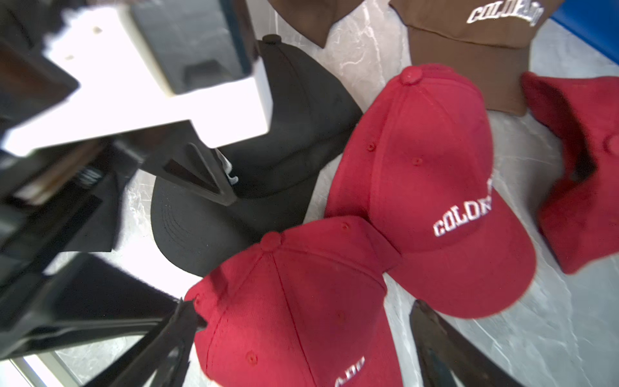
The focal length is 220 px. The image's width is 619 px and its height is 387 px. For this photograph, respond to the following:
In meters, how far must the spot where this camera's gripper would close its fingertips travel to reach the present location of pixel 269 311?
0.054

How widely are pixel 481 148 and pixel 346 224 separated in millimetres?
121

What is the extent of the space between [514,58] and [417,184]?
0.748 feet

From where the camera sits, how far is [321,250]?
157 mm

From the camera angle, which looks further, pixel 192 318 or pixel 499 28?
pixel 499 28

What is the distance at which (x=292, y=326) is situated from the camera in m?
0.136

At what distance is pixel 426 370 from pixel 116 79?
0.480ft

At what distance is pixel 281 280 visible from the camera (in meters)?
0.146

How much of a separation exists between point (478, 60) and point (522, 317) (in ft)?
0.911

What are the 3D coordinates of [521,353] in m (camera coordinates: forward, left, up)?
(0.231, -0.233, -0.163)

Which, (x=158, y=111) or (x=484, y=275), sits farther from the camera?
(x=484, y=275)

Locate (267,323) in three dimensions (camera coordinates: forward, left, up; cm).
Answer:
(13.7, 2.2, -7.9)

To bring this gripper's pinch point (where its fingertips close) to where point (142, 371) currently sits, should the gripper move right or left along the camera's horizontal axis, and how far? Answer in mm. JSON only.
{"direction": "left", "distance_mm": 48}

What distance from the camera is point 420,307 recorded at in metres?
0.088

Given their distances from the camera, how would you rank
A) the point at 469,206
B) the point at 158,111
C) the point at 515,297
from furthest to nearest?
the point at 515,297, the point at 469,206, the point at 158,111

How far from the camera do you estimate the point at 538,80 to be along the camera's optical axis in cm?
22.7

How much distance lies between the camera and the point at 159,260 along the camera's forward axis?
0.771 feet

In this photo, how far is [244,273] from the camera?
0.497 ft

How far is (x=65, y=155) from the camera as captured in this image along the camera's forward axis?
0.285ft

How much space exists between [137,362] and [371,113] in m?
0.190

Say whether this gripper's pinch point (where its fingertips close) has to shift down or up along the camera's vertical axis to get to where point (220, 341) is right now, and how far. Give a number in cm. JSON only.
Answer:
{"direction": "down", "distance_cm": 4.2}

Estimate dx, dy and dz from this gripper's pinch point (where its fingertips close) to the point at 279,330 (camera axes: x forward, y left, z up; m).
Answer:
(0.040, 0.015, -0.031)

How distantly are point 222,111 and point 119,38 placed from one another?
0.106ft

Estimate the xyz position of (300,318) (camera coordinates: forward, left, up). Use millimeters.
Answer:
(138, 2, -77)

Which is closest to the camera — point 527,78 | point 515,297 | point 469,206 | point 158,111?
point 158,111

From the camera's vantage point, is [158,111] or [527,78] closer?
[158,111]

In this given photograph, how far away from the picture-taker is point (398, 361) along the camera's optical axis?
22.4 centimetres
